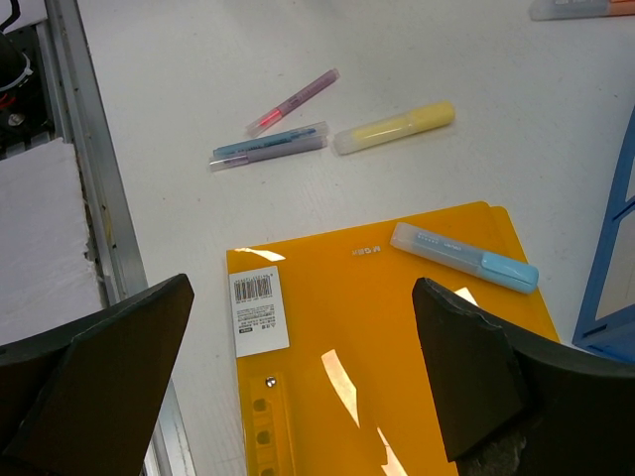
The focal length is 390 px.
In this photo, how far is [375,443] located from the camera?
272 mm

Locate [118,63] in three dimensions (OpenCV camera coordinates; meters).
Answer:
(-0.251, -0.226, 0.483)

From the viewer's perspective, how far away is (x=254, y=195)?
0.38 m

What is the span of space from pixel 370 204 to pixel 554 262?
160mm

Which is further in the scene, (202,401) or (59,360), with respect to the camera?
(202,401)

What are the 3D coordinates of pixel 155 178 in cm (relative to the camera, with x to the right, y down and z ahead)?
(-16.8, -6.8, 40.1)

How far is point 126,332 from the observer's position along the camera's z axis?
0.10 m

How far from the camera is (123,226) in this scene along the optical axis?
1.269 feet

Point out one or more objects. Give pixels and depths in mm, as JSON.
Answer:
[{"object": "thin pink pen", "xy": [294, 102], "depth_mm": 415}, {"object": "light blue marker", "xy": [463, 256], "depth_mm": 310}, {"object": "yellow marker", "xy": [395, 127], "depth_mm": 377}, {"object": "blue pen", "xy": [266, 142], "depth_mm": 393}]

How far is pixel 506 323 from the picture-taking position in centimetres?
9.9

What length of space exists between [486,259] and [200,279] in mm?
242

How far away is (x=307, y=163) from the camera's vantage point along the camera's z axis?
0.39 meters

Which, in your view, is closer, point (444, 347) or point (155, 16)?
point (444, 347)

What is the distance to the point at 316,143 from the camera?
0.39 meters

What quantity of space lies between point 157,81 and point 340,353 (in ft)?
1.26

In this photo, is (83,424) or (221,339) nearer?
(83,424)

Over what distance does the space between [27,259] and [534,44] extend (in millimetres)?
571

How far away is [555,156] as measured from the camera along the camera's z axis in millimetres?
358
